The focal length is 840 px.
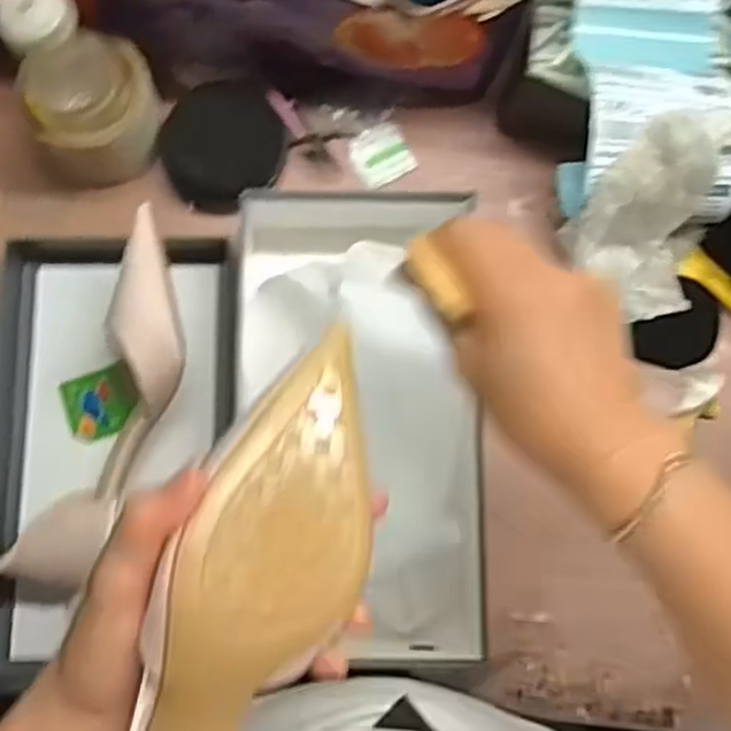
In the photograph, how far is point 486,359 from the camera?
0.36m

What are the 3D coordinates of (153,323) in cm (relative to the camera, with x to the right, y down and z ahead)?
(-13.8, -2.9, 53.7)

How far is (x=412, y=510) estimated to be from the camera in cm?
49.3

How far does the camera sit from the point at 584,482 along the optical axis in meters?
0.35

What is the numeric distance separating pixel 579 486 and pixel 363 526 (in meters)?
0.09

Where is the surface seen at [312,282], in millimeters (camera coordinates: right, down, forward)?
(-36, -56, 546)

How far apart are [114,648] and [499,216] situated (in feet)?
1.48

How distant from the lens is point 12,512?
1.939 ft

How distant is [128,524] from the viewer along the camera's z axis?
1.004 feet

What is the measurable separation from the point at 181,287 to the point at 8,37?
0.21 meters

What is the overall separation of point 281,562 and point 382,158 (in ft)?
1.32

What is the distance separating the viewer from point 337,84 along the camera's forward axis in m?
0.64

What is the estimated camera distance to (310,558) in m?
0.32

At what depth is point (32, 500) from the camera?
1.944ft

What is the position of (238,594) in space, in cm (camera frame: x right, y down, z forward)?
(-4.6, 8.1, 30.7)

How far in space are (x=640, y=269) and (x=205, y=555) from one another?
40.7 centimetres

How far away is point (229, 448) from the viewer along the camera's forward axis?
1.057 ft

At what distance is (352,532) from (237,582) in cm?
4.8
